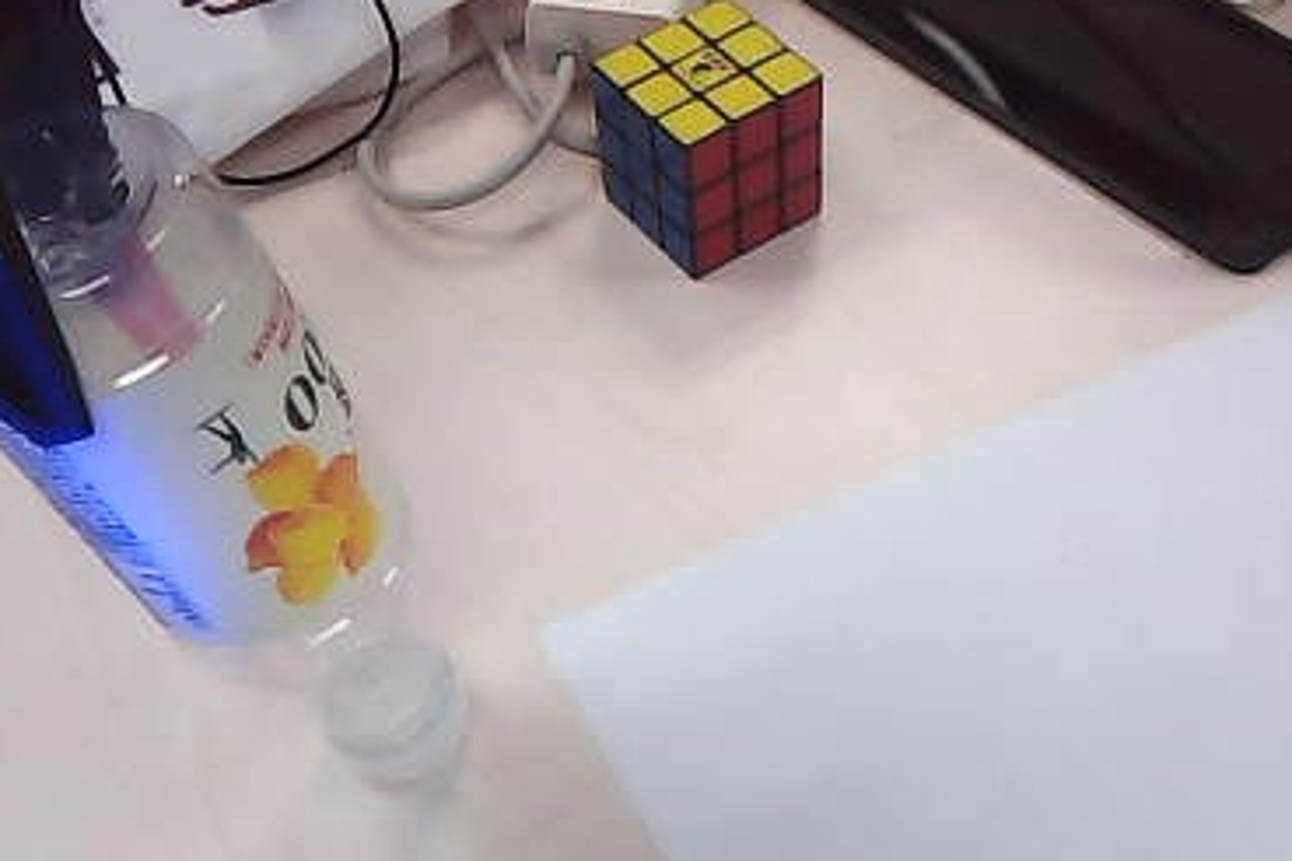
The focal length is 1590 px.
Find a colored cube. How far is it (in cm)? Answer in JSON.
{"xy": [705, 106], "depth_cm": 52.7}
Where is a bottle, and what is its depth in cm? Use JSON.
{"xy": [225, 484], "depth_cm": 32.8}
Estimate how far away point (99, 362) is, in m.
0.299
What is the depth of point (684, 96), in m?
0.531
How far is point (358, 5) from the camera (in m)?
0.612
